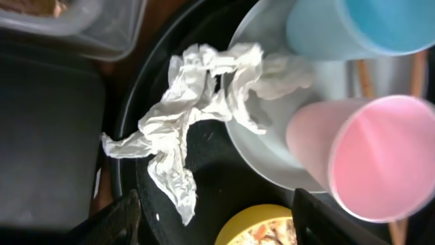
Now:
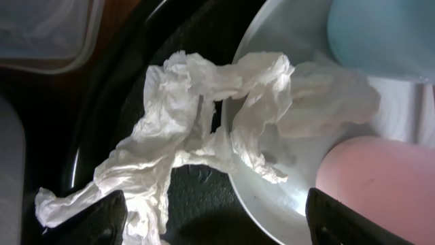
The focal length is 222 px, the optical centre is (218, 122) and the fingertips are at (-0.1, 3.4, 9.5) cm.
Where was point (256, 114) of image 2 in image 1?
[242, 81]
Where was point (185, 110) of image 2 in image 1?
[196, 84]
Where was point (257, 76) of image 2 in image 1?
[241, 57]
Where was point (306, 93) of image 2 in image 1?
[273, 69]
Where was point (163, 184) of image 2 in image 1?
[183, 130]
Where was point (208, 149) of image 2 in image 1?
[212, 107]
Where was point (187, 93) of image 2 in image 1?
[198, 72]
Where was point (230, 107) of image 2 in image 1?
[226, 79]
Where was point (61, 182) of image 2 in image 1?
[114, 133]
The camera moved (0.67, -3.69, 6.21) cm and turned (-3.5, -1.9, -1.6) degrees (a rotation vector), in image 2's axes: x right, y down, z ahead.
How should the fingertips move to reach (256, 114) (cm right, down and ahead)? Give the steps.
Same point in image 1: (242, 81)
Lens distortion: small
Corrected for the turn = (242, 81) rotated by (3.5, 1.9, 1.6) degrees = (251, 67)
Disparity in y = 67 − 114 = -47 px
Pixels from centre = 67 − 122 = -55 px
Depth = (focal length × move down − pixels from centre × move ahead) ÷ disparity = (222 × (-3.69) − (-55) × 6.21) ÷ (-47) = (-819.18 − (-341.55)) ÷ (-47) = -477.63 ÷ (-47) = 10.2 cm
Right of the camera = (x − centre x) × depth ÷ focal length = (256 − 218) × 10.2 ÷ 222 = 1.7 cm
Down from the camera = (y − centre y) × depth ÷ focal length = (114 − 122) × 10.2 ÷ 222 = -0.4 cm
From the fingertips = (right, down, depth) − fingertips = (1.7, -0.4, 10.2) − (-0.1, 3.4, 9.5) = (1.8, -3.8, 0.7) cm
If I closed now, would that point be between the fingertips? no
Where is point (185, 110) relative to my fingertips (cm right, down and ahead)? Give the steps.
Same point in image 1: (196, 84)
Lens distortion: small
Corrected for the turn = (196, 84) rotated by (3.5, 1.9, 1.6) degrees = (204, 69)
Disparity in y = 69 − 110 = -41 px
Pixels from centre = 69 − 122 = -53 px
Depth = (focal length × move down − pixels from centre × move ahead) ÷ disparity = (222 × (-3.69) − (-53) × 6.21) ÷ (-41) = (-819.18 − (-329.13)) ÷ (-41) = -490.05 ÷ (-41) = 12.0 cm
Right of the camera = (x − centre x) × depth ÷ focal length = (185 − 218) × 12.0 ÷ 222 = -1.8 cm
Down from the camera = (y − centre y) × depth ÷ focal length = (110 − 122) × 12.0 ÷ 222 = -0.6 cm
From the fingertips = (right, down, depth) − fingertips = (-1.8, -0.6, 12.0) − (-0.1, 3.4, 9.5) = (-1.7, -4.0, 2.5) cm
If I closed now, would that point be between the fingertips? no
